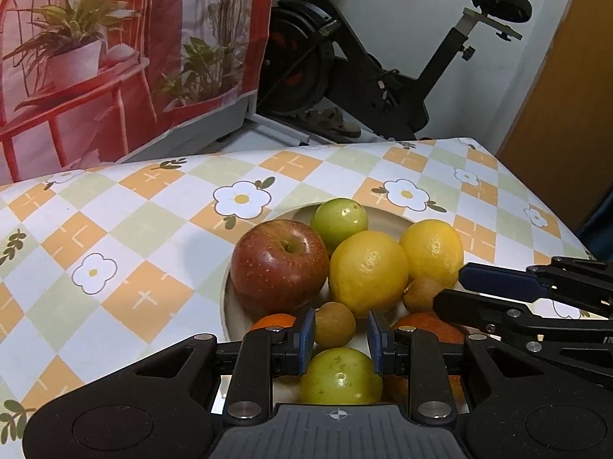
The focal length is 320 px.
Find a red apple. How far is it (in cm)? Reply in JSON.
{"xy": [279, 264], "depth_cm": 18.6}
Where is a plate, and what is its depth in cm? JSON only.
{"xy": [227, 305], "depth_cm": 19.6}
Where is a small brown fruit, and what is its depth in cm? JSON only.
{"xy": [335, 324], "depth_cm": 17.9}
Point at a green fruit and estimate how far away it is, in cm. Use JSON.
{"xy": [342, 374], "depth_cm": 16.0}
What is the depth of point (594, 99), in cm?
51.7
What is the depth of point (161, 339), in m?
0.190
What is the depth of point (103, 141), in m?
0.625
